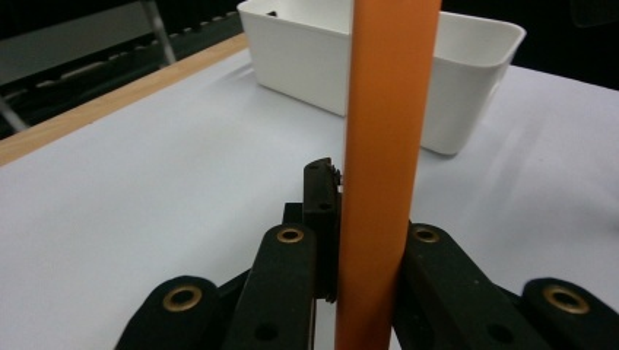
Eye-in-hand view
Prompt: For this image, is the camera closer to the spot at (x=311, y=66) or not, when compared with the case at (x=380, y=146)?
(a) Yes
(b) No
Response: (b)

Prompt: Is the spot at (x=583, y=207) or the spot at (x=218, y=60) the nearer one?
(a) the spot at (x=218, y=60)
(b) the spot at (x=583, y=207)
Response: (b)

Prompt: Need depth of the spot at (x=129, y=137) from the camera.
(a) 1197 millimetres
(b) 346 millimetres
(c) 644 millimetres
(d) 2227 millimetres
Response: (b)

